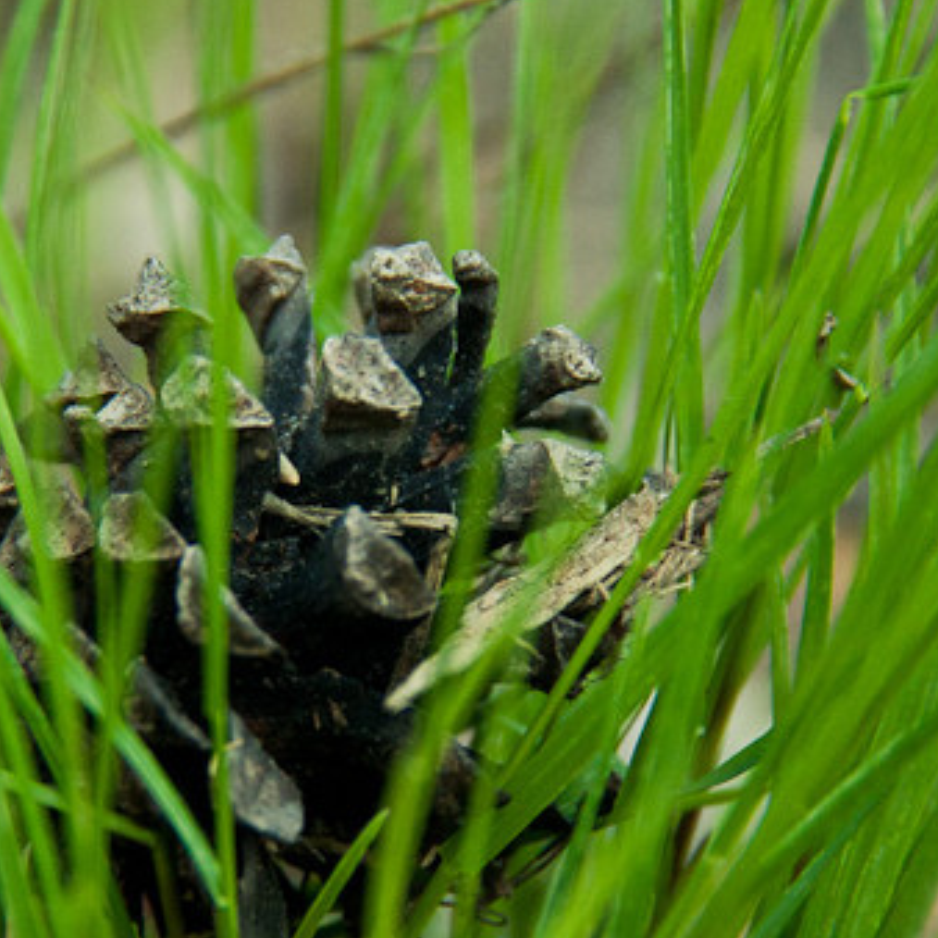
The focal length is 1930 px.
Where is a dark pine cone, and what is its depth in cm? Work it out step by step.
Location: (309, 539)
Edges: (120, 878), (487, 262)
Size in the image = sqrt((487 - 120)^2 + (878 - 262)^2) = 717 px
Real size: about 4.2 cm
Distance from the camera = focal length * real size / size in the image = 1930 * 4.2 / 717 = 11.3 cm
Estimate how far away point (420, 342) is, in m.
0.119
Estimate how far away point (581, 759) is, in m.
0.104
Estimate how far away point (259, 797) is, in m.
0.103
